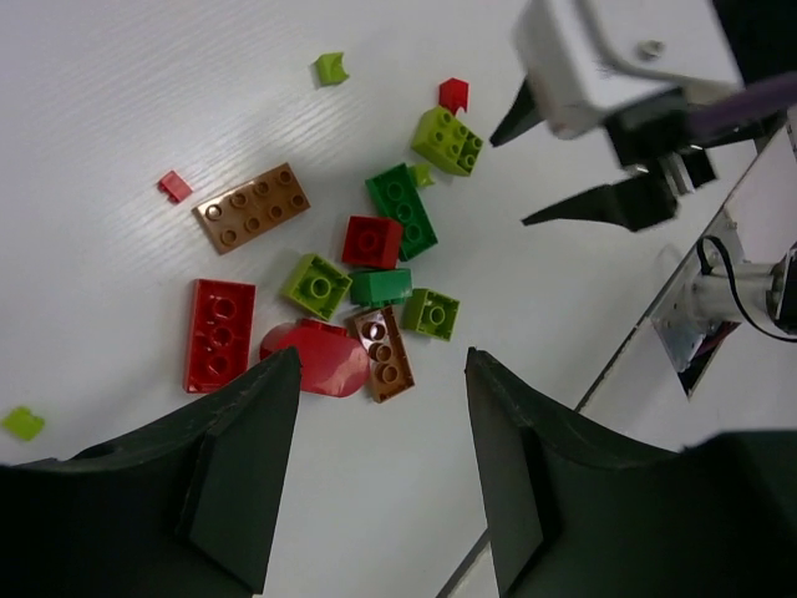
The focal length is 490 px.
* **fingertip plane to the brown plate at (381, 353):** 0.113 m
